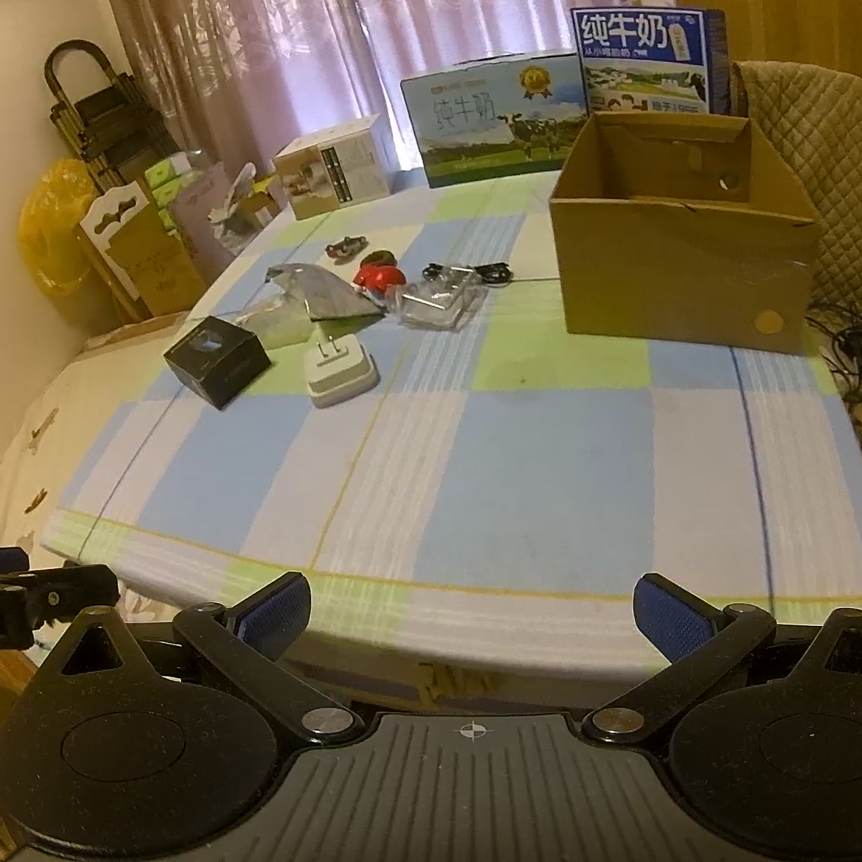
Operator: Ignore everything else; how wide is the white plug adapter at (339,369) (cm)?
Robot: Roughly 6.2 centimeters.
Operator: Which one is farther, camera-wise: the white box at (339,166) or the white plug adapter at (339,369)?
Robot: The white box.
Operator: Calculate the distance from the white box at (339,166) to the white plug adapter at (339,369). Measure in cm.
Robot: Roughly 51.0 centimeters.
